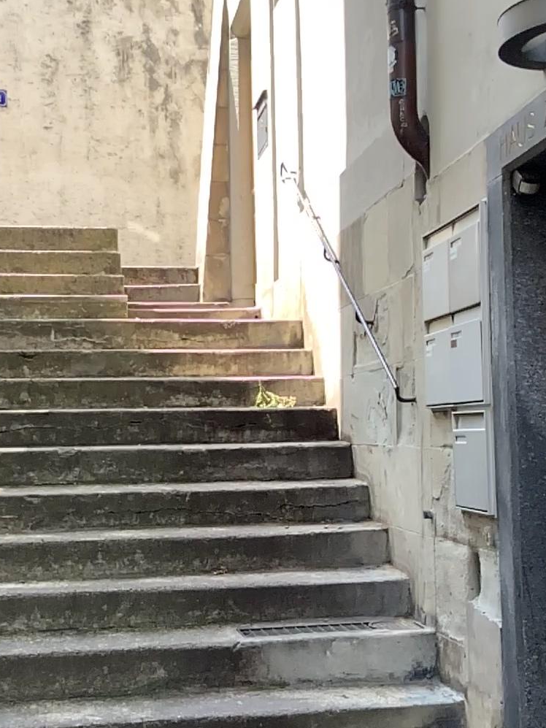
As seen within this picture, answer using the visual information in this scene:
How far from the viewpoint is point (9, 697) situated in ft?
12.3

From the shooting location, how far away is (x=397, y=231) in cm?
461

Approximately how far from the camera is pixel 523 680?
135 inches

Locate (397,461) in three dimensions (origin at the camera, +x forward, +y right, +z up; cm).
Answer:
(470, 50, -39)

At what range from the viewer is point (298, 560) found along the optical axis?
467cm

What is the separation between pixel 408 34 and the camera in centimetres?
430

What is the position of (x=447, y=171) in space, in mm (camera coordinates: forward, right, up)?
(3974, 577, 639)

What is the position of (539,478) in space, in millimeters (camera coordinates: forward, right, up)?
(3431, 774, -334)

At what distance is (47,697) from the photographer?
3776mm

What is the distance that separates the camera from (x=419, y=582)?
4.34 meters

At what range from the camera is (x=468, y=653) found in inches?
151

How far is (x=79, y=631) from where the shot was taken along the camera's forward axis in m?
4.11
